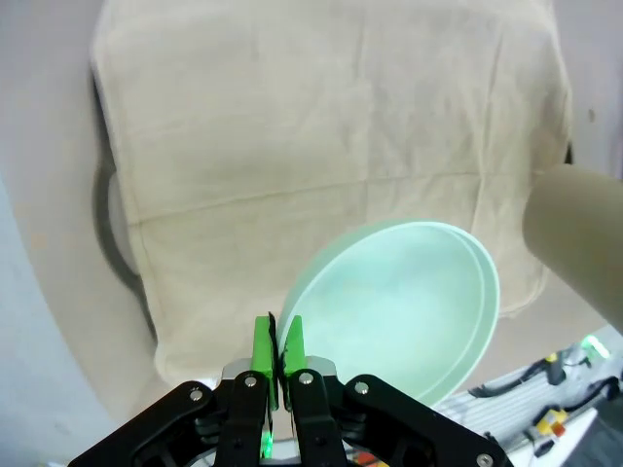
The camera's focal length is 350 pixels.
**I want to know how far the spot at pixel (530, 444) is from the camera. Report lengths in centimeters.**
About 75.2 cm.

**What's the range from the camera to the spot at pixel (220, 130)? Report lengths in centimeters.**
About 24.6 cm.

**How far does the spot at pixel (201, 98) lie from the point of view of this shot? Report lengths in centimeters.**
About 23.5 cm.

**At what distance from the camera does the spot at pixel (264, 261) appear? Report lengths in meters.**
About 0.290 m.

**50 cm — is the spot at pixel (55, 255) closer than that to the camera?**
Yes.

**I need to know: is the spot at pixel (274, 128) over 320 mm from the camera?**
No.

